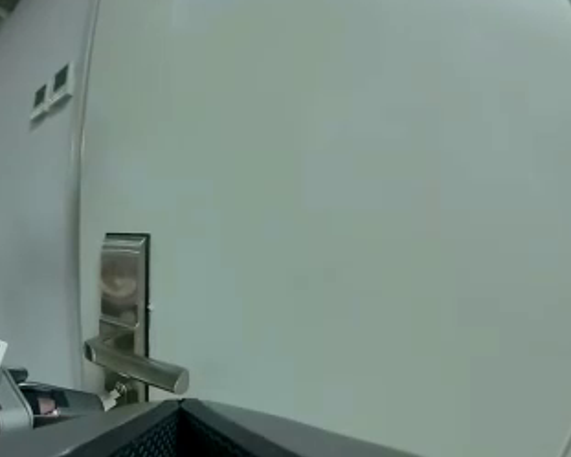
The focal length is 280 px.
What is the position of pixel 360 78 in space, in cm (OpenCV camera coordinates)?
(6.9, -12.5, 23.5)

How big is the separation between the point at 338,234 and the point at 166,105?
0.730 feet

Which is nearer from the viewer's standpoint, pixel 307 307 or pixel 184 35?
pixel 307 307

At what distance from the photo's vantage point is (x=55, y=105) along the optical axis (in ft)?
1.524

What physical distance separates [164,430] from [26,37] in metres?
1.187

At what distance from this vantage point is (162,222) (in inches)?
10.63

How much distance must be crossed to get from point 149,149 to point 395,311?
284mm

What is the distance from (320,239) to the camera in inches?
9.26

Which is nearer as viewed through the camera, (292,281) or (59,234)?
(292,281)

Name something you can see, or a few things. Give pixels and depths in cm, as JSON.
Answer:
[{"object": "bare white door", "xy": [379, 204], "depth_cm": 22.8}]

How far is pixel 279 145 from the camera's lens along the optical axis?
0.810ft

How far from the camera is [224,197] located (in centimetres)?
25.5

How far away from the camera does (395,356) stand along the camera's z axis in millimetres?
217

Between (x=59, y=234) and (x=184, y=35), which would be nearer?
(x=184, y=35)

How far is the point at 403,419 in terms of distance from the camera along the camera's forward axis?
211 millimetres

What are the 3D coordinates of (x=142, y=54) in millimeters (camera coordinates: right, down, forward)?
(-159, -226, 290)

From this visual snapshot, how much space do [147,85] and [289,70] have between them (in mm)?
166

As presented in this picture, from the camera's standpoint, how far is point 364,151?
0.232 metres
